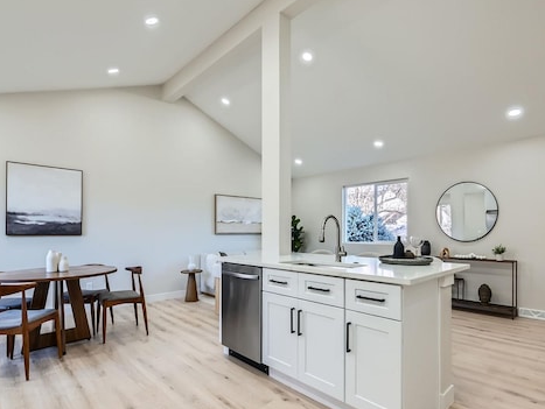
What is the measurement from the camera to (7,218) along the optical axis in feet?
13.4

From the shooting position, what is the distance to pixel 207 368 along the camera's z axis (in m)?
2.65

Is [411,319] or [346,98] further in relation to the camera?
[346,98]

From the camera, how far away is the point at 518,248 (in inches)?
177

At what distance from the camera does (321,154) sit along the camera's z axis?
20.9 feet

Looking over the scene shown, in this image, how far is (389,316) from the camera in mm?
1736

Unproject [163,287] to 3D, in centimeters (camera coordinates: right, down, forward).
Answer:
(-185, 143, 543)

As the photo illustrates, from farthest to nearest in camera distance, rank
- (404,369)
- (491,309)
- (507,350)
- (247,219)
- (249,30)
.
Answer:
1. (247,219)
2. (491,309)
3. (249,30)
4. (507,350)
5. (404,369)

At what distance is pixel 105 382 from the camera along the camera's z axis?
93.8 inches

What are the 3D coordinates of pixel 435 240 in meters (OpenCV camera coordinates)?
(2.63, 0.61, 5.27)

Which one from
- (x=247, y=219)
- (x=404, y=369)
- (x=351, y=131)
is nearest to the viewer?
(x=404, y=369)

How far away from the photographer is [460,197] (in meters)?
5.06

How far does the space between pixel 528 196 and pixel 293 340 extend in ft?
13.4

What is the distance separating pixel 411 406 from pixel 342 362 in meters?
0.42

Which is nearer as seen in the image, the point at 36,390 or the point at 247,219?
the point at 36,390

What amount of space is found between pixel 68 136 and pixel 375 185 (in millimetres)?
5112

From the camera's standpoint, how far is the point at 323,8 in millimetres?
3517

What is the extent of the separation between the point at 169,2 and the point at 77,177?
2.76 meters

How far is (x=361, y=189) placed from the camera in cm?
651

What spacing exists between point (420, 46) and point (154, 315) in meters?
4.59

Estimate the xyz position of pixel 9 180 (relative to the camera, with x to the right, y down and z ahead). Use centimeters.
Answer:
(-332, -29, 414)

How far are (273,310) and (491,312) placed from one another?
3676mm

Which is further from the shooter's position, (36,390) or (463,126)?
(463,126)
